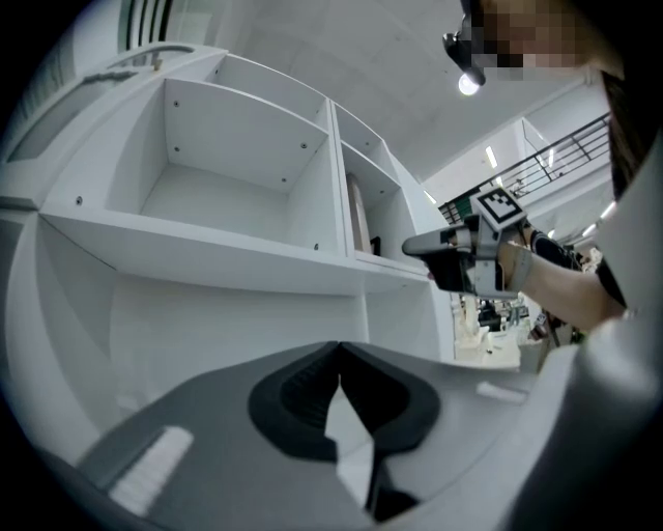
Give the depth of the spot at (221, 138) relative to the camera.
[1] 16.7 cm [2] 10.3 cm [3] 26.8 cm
3

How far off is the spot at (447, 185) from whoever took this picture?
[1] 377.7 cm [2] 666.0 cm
1

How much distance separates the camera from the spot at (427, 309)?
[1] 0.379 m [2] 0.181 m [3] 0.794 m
1

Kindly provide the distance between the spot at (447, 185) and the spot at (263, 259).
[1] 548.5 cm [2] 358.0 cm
1

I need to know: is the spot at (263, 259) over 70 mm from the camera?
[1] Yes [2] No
1

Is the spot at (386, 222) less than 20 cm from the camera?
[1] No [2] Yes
1

